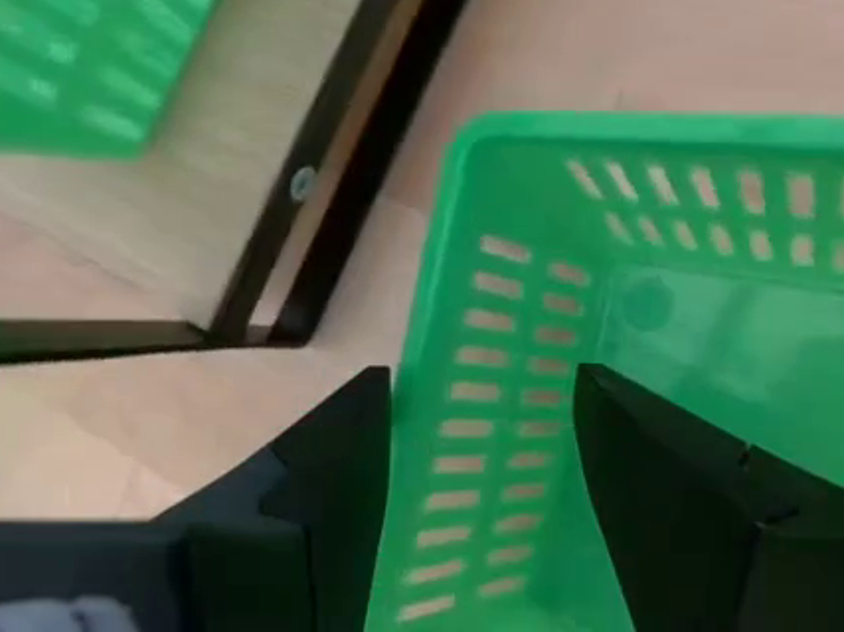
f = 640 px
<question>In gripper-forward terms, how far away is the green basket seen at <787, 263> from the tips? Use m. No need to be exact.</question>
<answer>0.02</answer>
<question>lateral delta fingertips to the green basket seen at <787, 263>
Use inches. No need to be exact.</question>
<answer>2 right</answer>
